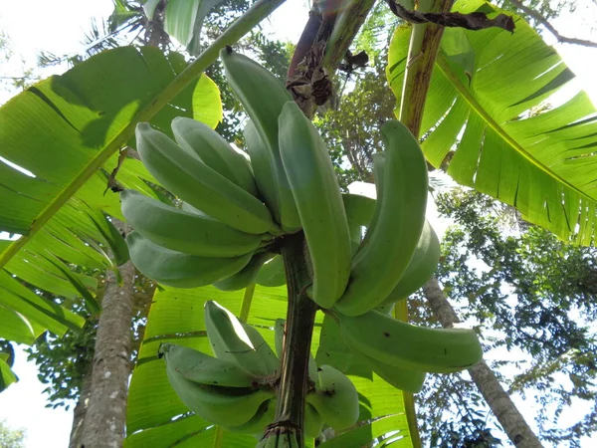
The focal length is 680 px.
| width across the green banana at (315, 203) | 4 centimetres |
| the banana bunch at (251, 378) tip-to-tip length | 20 centimetres |
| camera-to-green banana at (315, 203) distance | 55 centimetres |
